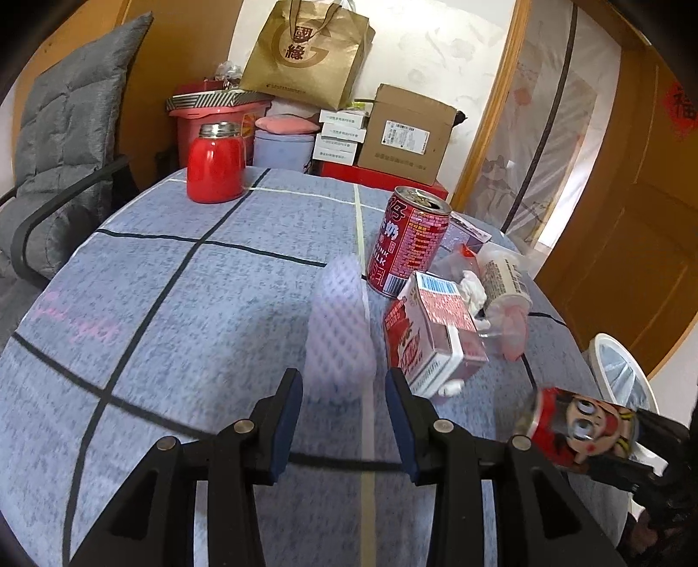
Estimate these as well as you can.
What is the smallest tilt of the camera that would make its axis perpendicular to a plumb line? 37 degrees
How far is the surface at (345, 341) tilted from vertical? 77 degrees
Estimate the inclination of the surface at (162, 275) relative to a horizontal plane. 0 degrees
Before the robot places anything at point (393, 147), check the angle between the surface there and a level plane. 89 degrees
